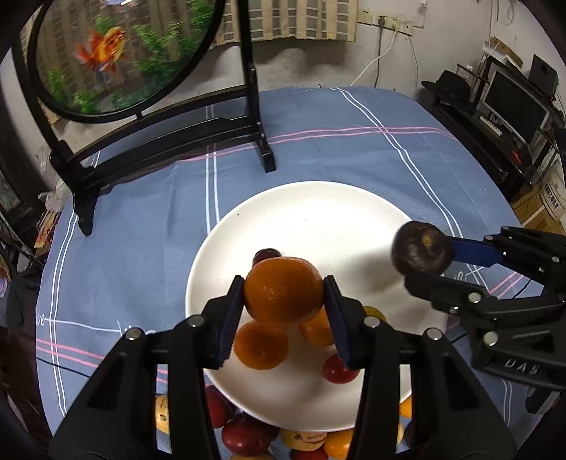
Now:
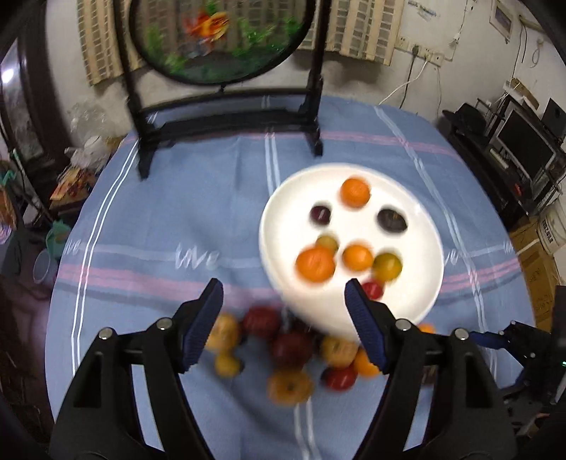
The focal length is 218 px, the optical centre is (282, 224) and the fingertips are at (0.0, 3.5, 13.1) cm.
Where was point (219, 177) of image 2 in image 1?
[153, 222]
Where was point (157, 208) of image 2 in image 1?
[100, 269]
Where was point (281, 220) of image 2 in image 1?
[218, 274]
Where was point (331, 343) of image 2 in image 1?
[291, 434]
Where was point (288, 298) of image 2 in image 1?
[227, 392]
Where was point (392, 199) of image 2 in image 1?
[370, 215]
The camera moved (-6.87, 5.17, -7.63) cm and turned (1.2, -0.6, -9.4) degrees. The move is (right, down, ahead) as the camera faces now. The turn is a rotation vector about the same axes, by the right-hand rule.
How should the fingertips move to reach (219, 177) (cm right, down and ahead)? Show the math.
Match in image 1: (153, 222)
Lens distortion: too large to triangulate
Depth ≈ 33.6 cm
Right of the camera ≈ -10.3 cm
Down from the camera ≈ -7.5 cm
Offset = (right, down, depth) - fingertips = (-10.3, -7.5, 33.6) - (0.0, 3.5, 13.1) = (-10.3, -11.0, 20.5) cm
Is that point where the fingertips would close? no
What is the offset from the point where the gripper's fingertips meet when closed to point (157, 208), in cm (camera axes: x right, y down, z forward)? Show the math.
Match in image 1: (100, 269)
Lens distortion: too large to triangulate
Depth ≈ 29.8 cm
Right of the camera ≈ -19.4 cm
Down from the camera ≈ -2.5 cm
Offset = (right, down, depth) - fingertips = (-19.4, -2.5, 29.8) - (0.0, 3.5, 13.1) = (-19.4, -6.0, 16.7) cm
Is that point where the fingertips would close? no
